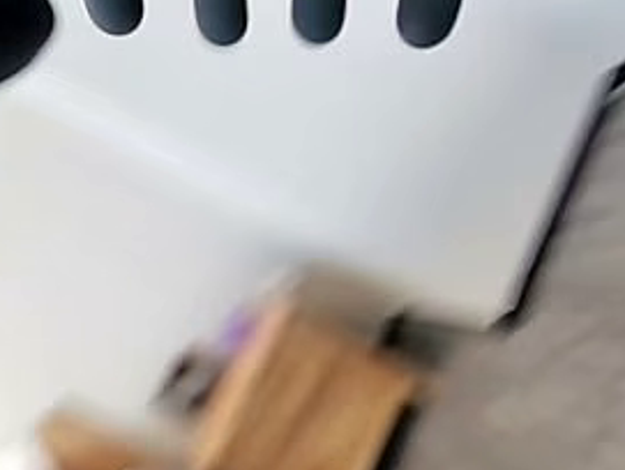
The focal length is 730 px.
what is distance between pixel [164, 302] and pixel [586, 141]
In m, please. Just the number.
0.99
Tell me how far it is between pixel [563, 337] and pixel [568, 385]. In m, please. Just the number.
0.09
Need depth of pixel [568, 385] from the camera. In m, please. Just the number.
1.24
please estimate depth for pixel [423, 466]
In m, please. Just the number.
1.52
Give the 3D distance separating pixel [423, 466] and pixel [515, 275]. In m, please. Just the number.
0.41
